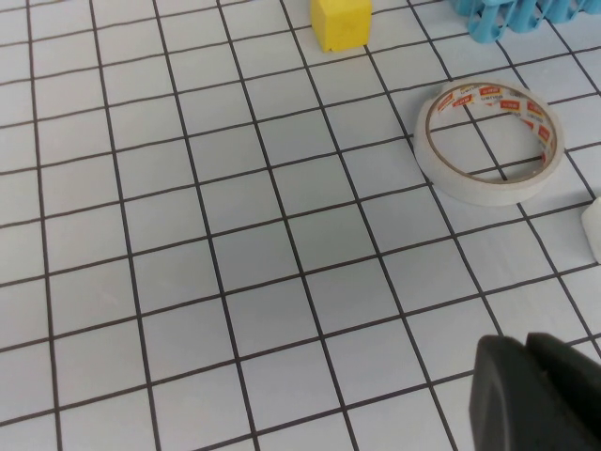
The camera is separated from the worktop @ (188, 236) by 0.373 m.
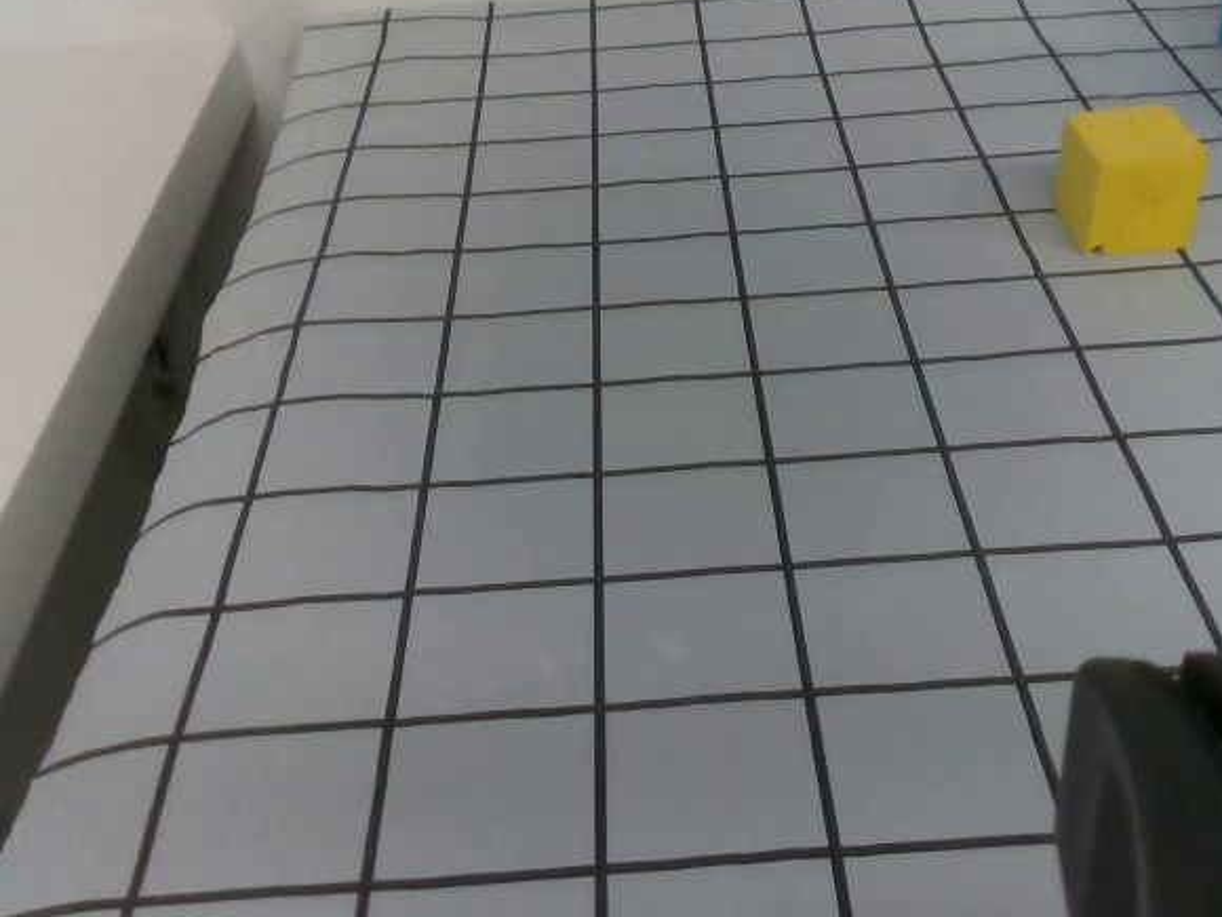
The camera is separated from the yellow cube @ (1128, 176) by 0.434 m.
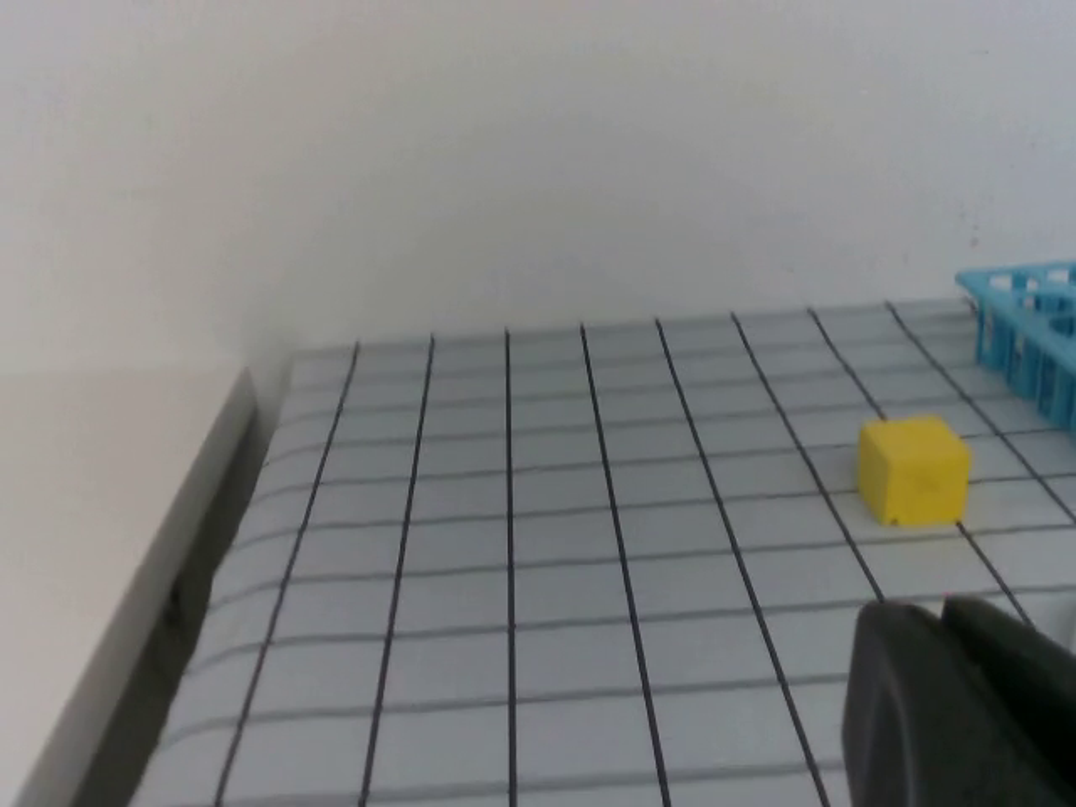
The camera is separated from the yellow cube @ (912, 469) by 0.460 m.
